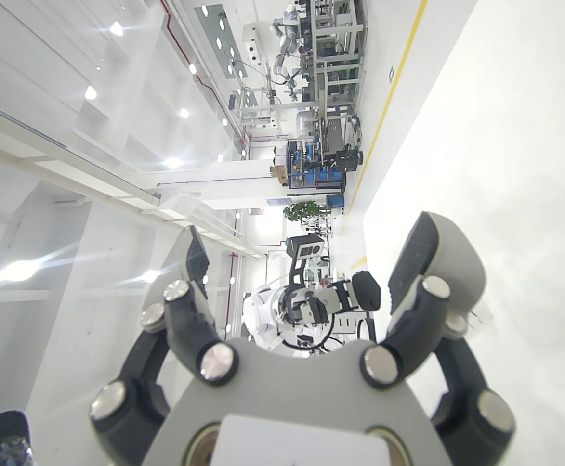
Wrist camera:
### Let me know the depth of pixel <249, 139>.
about 6.30 m

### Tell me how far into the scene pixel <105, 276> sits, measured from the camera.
about 4.27 m

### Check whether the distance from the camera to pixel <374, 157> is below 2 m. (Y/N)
N

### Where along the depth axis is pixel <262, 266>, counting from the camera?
about 7.38 m

